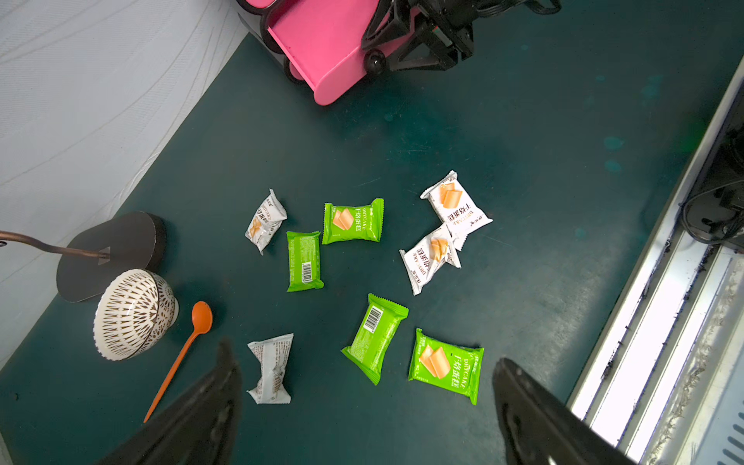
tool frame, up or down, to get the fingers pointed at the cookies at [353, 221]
Down
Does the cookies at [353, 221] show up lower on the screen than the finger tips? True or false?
False
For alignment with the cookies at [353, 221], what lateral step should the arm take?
Left: 19 mm
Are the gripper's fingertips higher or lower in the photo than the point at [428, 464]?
Higher
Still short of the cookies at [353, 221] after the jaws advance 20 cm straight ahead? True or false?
True
